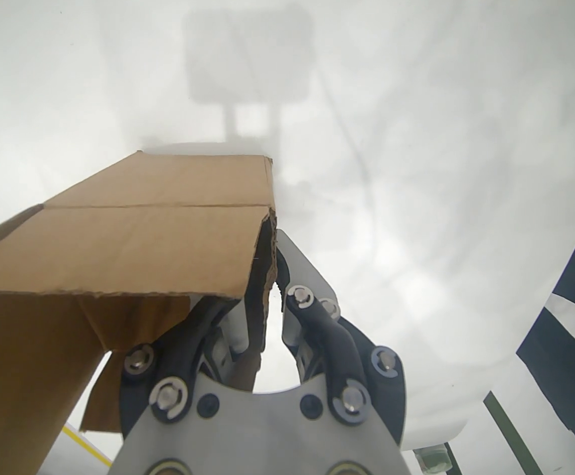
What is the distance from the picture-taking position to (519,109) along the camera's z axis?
6.05 inches

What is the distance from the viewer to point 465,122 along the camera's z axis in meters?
0.15

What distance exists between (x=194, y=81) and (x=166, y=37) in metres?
0.02

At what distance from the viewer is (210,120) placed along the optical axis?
13.5 cm

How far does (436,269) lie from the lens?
21.0 cm

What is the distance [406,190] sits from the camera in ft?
0.56

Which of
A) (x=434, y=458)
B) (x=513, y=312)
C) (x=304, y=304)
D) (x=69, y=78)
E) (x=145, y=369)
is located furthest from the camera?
(x=434, y=458)

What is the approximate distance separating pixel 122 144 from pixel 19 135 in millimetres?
66

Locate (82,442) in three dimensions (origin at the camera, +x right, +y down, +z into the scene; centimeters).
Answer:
(-168.3, 170.5, 167.5)

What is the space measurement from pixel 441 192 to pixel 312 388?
0.17 m

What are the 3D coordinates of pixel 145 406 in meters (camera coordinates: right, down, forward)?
(-0.036, 0.044, 0.057)

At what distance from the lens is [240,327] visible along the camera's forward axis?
88mm

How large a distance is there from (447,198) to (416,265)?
0.06 meters

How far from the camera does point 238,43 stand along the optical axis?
12.0 cm

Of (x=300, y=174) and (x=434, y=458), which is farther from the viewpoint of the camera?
(x=434, y=458)

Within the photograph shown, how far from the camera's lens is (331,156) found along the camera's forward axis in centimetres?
15.4

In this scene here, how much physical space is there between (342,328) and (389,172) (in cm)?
12.1

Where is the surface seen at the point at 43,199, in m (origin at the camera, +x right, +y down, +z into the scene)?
(-0.167, -0.026, 0.142)

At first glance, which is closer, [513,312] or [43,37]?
[43,37]

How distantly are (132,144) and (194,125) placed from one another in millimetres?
41

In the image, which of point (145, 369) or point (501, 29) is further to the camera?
point (501, 29)

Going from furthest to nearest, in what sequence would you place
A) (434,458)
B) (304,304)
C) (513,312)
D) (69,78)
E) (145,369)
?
(434,458) → (513,312) → (69,78) → (304,304) → (145,369)

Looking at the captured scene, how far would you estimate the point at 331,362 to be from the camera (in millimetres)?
68
